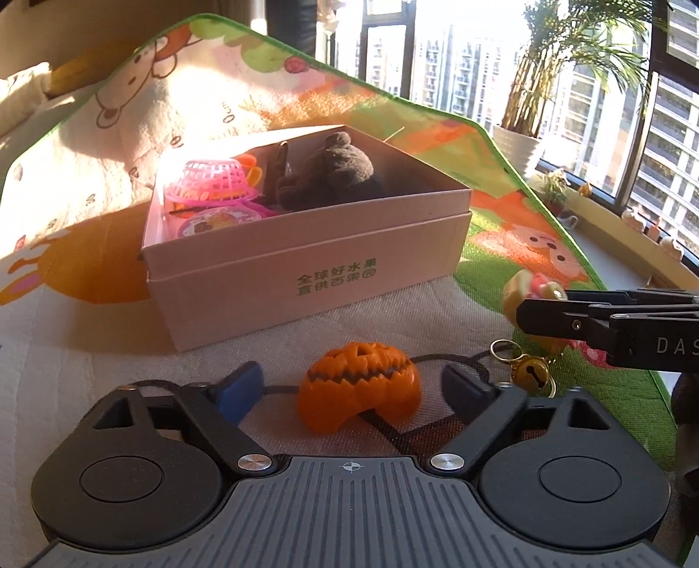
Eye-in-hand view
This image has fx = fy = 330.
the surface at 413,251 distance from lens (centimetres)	20.1
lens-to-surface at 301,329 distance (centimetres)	19.0
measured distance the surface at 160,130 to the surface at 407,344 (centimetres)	56.2
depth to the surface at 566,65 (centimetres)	117.1
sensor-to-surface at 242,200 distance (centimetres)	24.1
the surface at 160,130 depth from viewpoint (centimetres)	46.4
